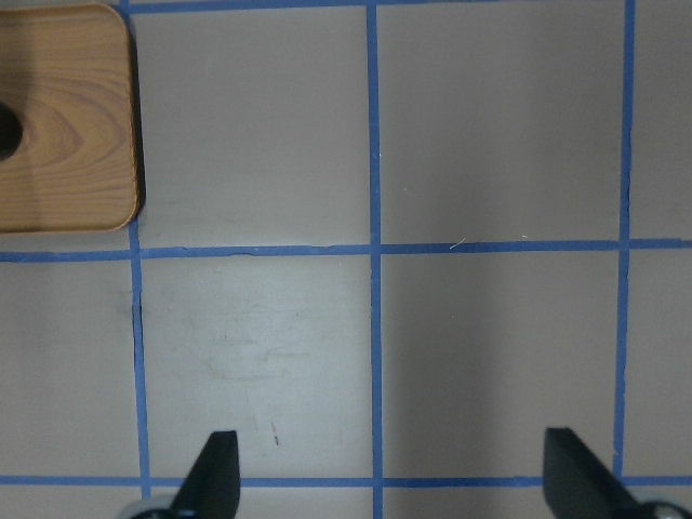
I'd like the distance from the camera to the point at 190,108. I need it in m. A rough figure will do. 0.49
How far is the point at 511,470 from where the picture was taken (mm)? 505
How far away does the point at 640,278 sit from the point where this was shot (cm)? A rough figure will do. 49
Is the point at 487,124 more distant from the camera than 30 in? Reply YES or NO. NO
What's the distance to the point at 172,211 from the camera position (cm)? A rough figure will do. 50
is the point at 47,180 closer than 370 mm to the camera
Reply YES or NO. NO
